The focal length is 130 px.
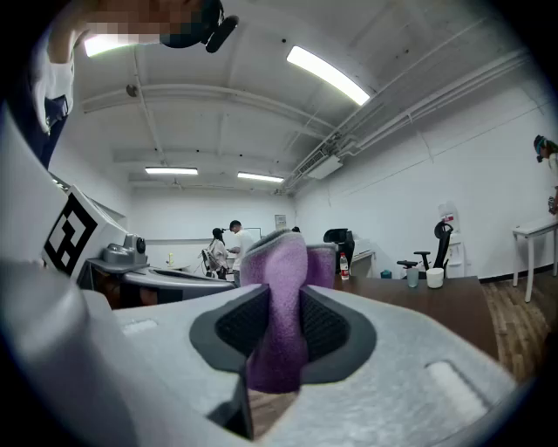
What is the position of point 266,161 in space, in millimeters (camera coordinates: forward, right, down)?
(4184, -455, -1954)

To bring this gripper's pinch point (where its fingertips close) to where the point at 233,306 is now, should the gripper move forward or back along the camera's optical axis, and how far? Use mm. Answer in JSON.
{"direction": "back", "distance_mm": 41}

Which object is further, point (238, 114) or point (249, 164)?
point (249, 164)

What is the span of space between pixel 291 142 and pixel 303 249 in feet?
12.02

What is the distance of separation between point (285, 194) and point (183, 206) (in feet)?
13.95

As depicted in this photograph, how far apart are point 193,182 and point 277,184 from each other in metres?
3.25

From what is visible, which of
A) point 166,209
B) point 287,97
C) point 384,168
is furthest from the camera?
point 166,209

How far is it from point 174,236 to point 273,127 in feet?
14.48

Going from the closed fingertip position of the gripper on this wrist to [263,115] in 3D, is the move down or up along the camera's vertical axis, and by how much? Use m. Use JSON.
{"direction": "up", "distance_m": 2.259}

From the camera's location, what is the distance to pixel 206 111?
2154mm

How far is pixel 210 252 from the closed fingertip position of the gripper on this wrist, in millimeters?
2912

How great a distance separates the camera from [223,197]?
4.81 m

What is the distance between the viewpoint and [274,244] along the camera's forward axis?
120 mm

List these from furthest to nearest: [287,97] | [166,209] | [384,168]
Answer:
1. [166,209]
2. [384,168]
3. [287,97]

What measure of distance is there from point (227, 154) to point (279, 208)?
3048 millimetres

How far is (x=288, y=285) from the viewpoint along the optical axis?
10.0cm

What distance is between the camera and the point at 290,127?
8.920ft

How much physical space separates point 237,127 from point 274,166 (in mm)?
1899

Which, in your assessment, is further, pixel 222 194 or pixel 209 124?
pixel 222 194

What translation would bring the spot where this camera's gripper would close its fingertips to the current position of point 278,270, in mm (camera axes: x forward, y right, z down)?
(1, 6, -11)

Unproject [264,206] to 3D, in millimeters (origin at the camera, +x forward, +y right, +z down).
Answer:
(5483, -645, -589)

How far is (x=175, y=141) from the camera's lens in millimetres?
2641

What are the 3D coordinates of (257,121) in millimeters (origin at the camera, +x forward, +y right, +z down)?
(2690, -531, -2342)

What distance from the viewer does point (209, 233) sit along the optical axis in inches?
167.14

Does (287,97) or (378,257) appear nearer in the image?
(287,97)

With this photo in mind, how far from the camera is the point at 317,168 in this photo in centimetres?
364.4

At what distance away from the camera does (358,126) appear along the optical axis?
98.41 inches
